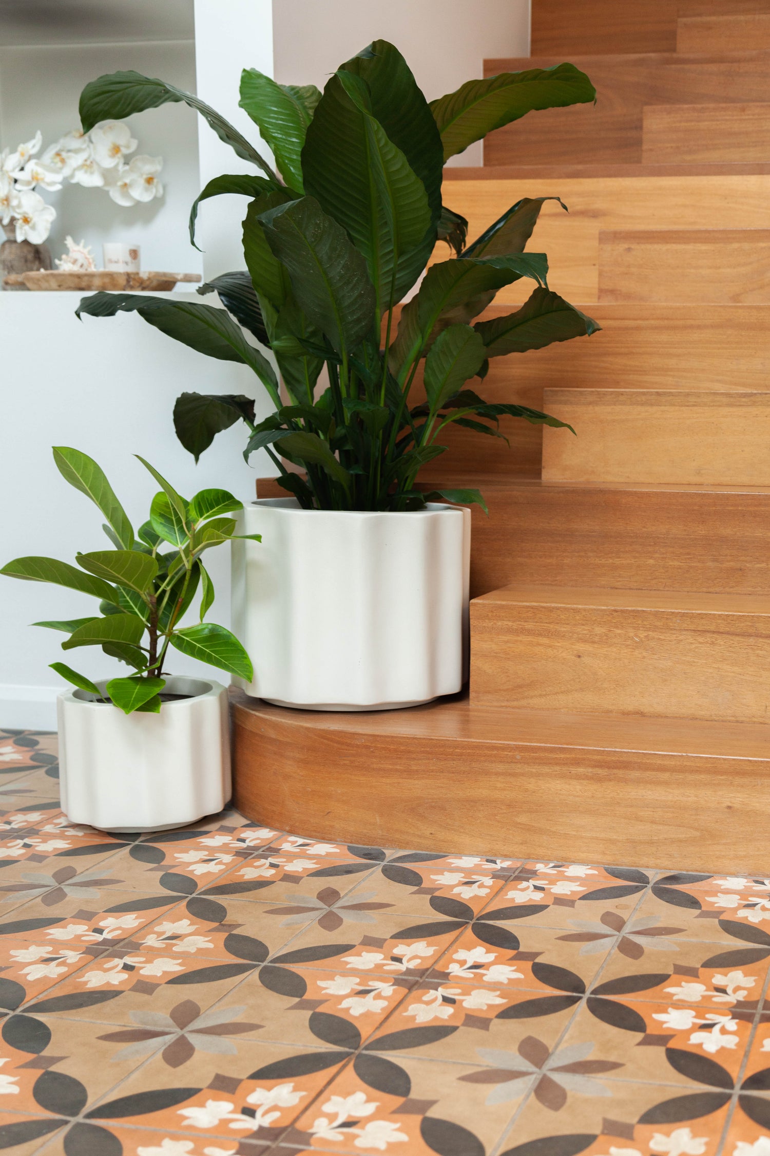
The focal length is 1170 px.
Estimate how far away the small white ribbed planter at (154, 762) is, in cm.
183.7
